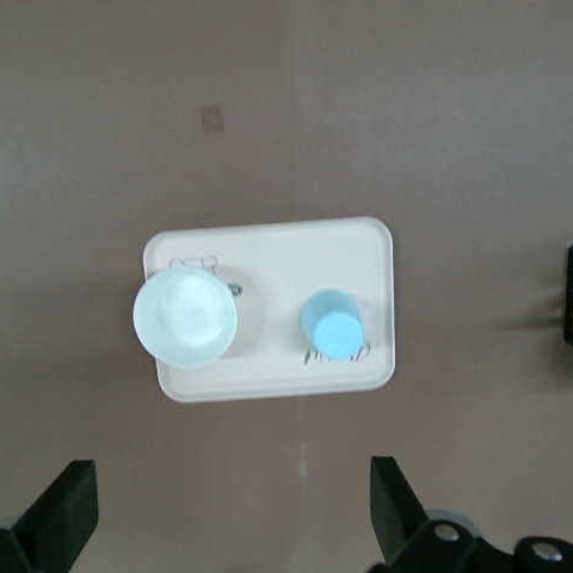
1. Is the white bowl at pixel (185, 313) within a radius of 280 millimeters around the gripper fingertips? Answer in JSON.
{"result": false}
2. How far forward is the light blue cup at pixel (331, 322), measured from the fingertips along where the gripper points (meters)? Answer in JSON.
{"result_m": 0.336}
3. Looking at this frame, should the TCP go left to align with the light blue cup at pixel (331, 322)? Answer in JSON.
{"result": false}
